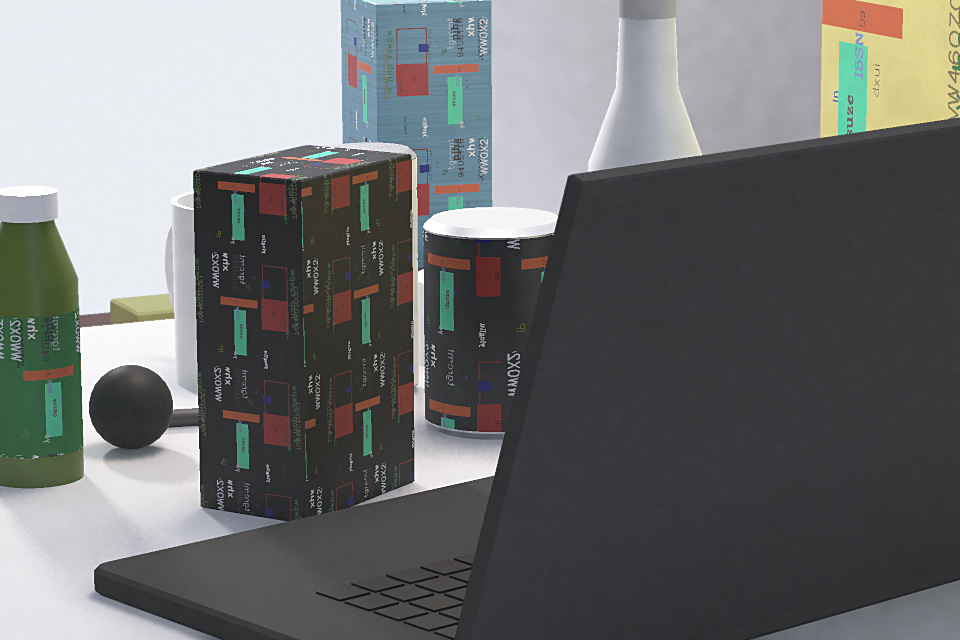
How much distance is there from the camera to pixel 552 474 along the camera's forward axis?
3.931 feet

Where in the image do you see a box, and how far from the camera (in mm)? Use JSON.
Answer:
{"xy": [304, 330], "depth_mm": 1495}

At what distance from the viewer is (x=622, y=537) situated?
1.244 meters

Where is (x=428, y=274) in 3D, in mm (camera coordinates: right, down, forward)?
(-26, -23, 1677)

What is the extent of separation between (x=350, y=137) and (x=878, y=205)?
2.427 feet

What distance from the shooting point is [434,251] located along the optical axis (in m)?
1.668

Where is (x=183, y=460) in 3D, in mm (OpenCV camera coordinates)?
(-149, 71, 1635)

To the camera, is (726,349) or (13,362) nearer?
(726,349)

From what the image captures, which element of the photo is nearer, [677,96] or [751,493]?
[751,493]

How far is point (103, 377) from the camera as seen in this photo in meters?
1.650

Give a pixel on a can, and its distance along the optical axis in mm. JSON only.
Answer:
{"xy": [479, 312], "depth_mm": 1658}

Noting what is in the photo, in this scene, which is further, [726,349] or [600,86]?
[600,86]

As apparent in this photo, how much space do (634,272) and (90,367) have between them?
0.732 meters

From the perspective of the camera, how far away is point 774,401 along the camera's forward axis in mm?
1267

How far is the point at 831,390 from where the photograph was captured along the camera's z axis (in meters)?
1.288

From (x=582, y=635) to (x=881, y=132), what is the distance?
0.224 meters

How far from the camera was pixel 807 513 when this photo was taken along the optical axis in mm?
1318

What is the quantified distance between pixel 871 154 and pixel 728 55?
5.500 m

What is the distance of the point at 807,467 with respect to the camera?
1.303 metres
